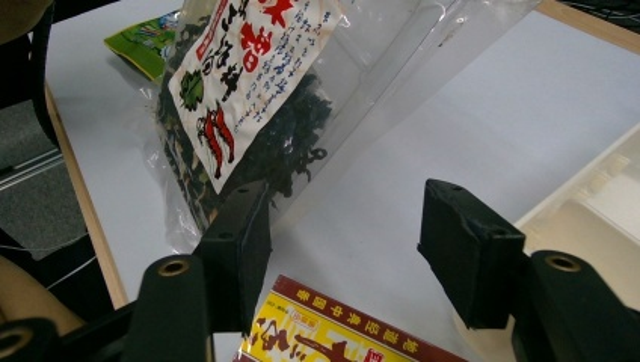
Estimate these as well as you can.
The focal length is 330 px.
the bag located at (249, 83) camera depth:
18.2cm
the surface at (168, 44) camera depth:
35.0cm
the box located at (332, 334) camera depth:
18.2cm
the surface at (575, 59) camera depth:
33.4cm
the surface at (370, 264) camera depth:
22.7cm
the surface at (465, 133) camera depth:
28.8cm
